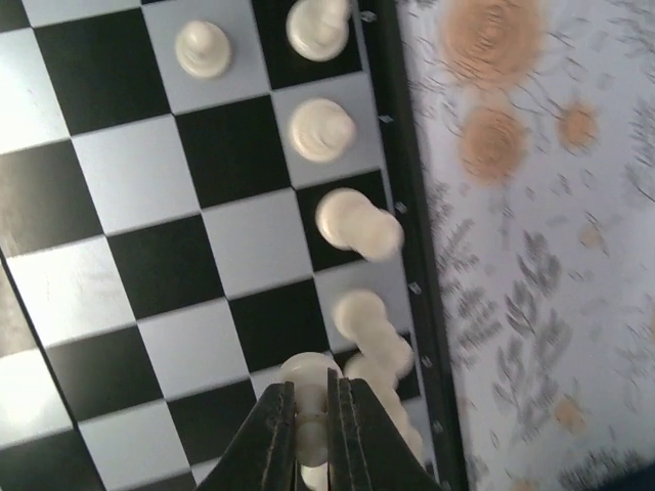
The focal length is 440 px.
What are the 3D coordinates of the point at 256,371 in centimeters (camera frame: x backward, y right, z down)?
(-16.2, -2.7, 4.7)

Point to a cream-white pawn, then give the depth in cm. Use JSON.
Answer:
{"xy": [310, 376], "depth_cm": 10.4}

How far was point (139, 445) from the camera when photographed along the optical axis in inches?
6.25

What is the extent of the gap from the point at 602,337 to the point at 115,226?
21.9cm

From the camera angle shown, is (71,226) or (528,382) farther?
(528,382)

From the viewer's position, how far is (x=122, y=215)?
0.457 feet

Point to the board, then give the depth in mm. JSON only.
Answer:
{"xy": [58, 205], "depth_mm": 135}

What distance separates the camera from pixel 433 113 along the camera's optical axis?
17.0 cm

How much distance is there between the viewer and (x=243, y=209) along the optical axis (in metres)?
0.147

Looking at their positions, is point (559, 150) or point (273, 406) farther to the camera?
point (559, 150)

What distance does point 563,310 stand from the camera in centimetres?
20.5

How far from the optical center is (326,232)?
0.152 m

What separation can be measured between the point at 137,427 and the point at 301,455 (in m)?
0.096

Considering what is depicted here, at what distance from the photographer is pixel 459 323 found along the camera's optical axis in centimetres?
19.5

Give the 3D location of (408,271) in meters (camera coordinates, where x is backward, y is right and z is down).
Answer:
(-0.165, 0.030, 0.010)

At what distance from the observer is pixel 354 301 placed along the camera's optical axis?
16.0 cm

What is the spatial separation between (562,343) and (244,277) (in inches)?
6.07

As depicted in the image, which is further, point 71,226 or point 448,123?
point 448,123

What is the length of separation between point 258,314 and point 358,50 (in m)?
0.096
